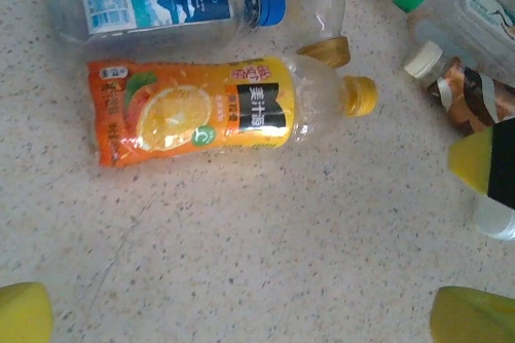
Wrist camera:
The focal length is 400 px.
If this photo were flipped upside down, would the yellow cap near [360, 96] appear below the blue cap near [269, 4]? No.
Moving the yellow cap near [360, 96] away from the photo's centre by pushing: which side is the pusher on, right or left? Left.
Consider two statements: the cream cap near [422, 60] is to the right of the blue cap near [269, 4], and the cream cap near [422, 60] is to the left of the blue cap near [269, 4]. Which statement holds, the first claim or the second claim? The first claim.
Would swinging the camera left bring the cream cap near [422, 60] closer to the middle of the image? No.
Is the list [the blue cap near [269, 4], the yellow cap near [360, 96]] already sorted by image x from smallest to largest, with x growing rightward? Yes.
